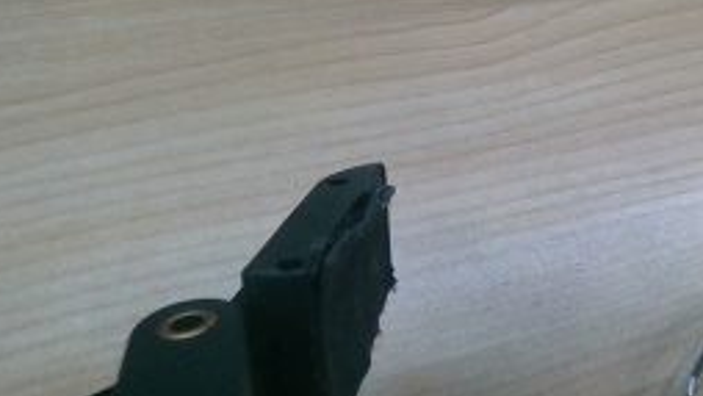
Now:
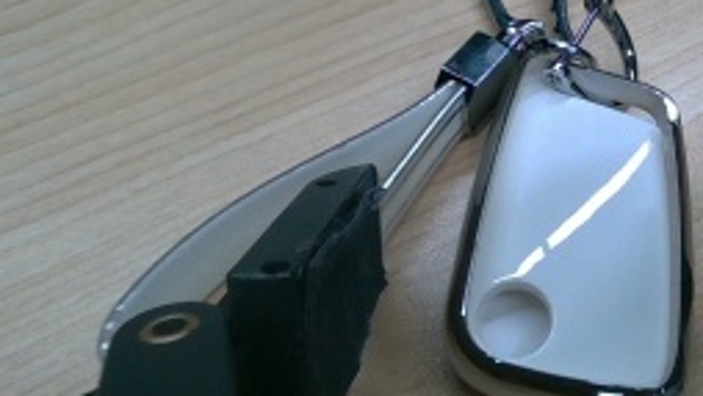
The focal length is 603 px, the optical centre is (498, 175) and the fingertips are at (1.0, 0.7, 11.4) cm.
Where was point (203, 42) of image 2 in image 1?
[631, 108]
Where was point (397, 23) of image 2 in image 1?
out of view
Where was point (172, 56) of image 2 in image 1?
[608, 115]
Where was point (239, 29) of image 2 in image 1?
[659, 102]
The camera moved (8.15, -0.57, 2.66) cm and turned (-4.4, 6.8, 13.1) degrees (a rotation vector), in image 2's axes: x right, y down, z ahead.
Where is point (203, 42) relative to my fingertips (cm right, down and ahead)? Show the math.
In image 1: (631, 108)
Lens distortion: small
With the camera's turn undone = (631, 108) rotated by (4.4, -6.8, -13.1) degrees = (536, 42)
Parallax in x = 536 - 203 = 333 px
Pixels from centre = 536 - 498 = 38 px
Depth = (focal length · move right - pixels from centre · move ahead) / parallax = (603 · 8.15 - 38 · 2.66) / 333 = (4914.45 - 101.08) / 333 = 4813.37 / 333 = 14.5 cm
Right of the camera = (x - centre x) · depth / focal length = (203 - 498) · 14.5 / 603 = -7.1 cm
Down from the camera = (y - centre y) · depth / focal length = (42 - 175) · 14.5 / 603 = -3.2 cm
From the fingertips = (right, down, depth) - fingertips = (-7.1, -3.2, 14.5) - (1.0, 0.7, 11.4) = (-8.1, -3.9, 3.1) cm
Between the fingers? no
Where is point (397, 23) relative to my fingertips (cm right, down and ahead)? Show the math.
In image 1: out of view, so can't triangulate
Depth by eye ≈ 14.8 cm
Right of the camera = (x - centre x) · depth / focal length = (397 - 498) · 14.8 / 603 = -2.5 cm
Down from the camera = (y - centre y) · depth / focal length = (23 - 175) · 14.8 / 603 = -3.7 cm
From the fingertips = (right, down, depth) - fingertips = (-2.5, -3.7, 14.8) - (1.0, 0.7, 11.4) = (-3.5, -4.4, 3.4) cm
Between the fingers? no
